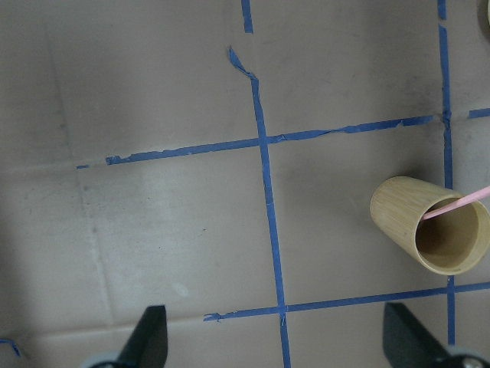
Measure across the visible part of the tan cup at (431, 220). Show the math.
True size ≈ 7.7 cm
Edge pixels: (414, 258), (445, 189)
Size in pixels = sqrt((445 - 414)^2 + (258 - 189)^2) = 76 px
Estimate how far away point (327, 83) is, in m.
0.45
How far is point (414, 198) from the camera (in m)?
0.38
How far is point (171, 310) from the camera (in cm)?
50.6
